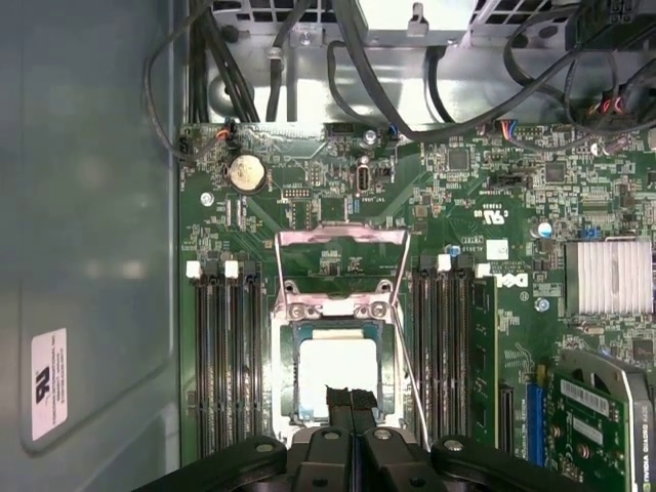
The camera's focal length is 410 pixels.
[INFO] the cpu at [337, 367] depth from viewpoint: 227 millimeters.
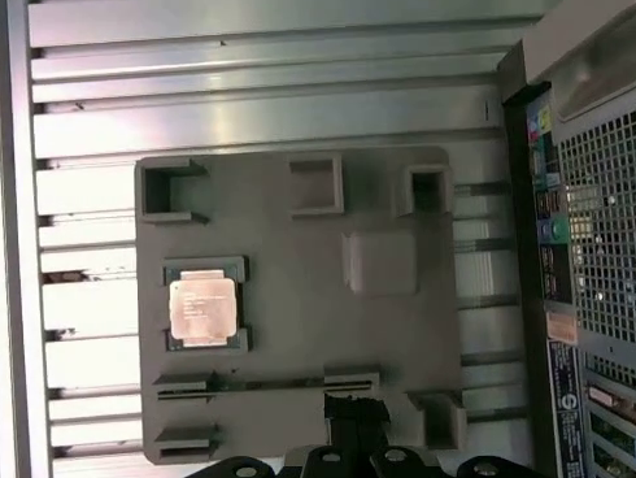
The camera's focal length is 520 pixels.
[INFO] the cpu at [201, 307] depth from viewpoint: 336 millimeters.
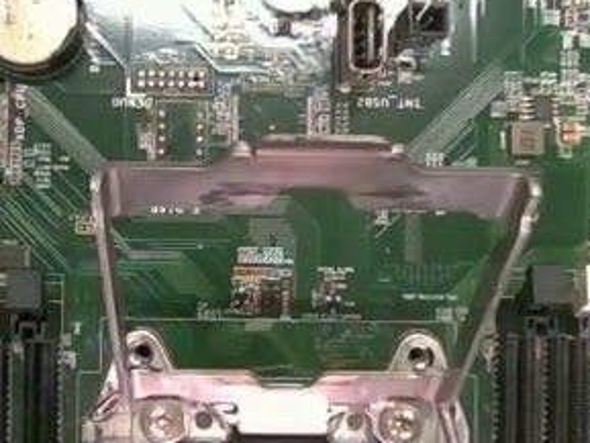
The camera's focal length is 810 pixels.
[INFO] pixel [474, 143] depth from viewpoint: 169 millimeters.
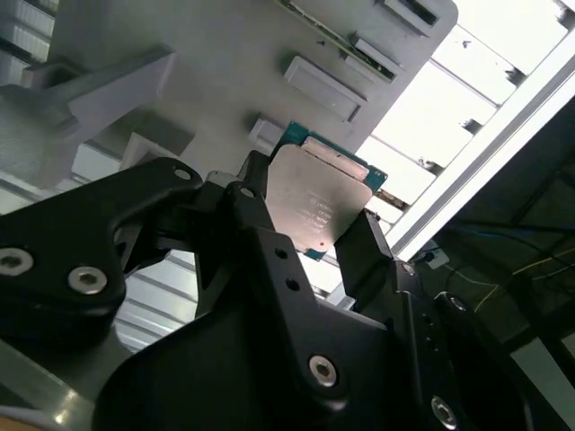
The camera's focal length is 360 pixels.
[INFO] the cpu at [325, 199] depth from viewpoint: 146 millimeters.
